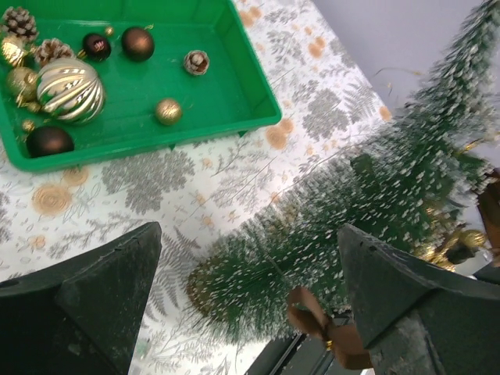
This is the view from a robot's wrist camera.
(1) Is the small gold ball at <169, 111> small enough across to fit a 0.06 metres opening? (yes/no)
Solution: Yes
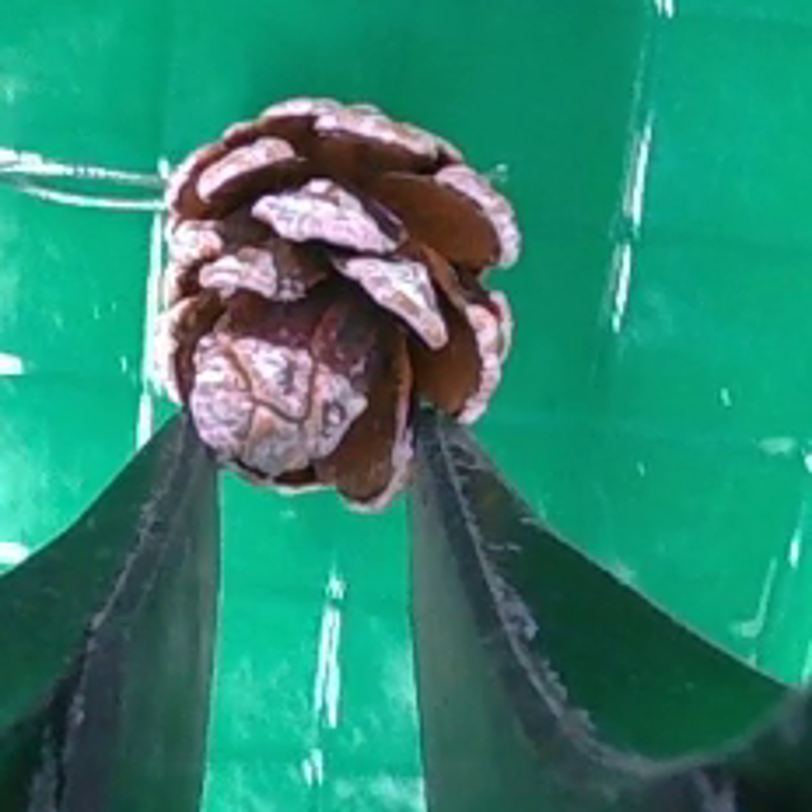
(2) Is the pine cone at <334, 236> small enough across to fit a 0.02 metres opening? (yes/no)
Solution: No
